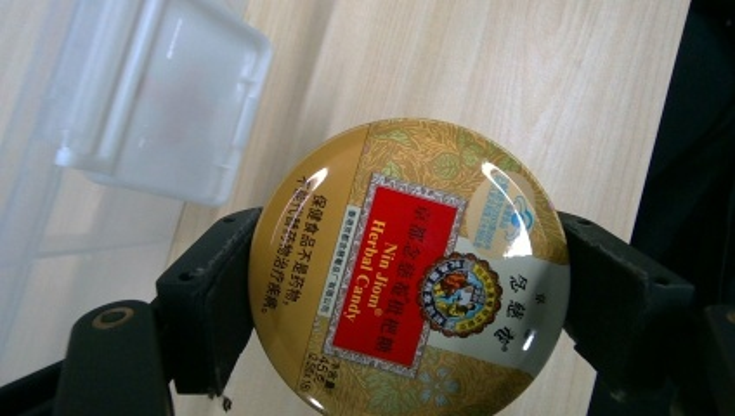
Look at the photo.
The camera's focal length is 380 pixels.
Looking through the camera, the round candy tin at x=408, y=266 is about 3.1 inches away.
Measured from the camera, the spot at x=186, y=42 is 5.0 inches away.
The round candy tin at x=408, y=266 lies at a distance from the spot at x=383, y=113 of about 5.4 inches.
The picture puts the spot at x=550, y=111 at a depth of 7.9 inches.
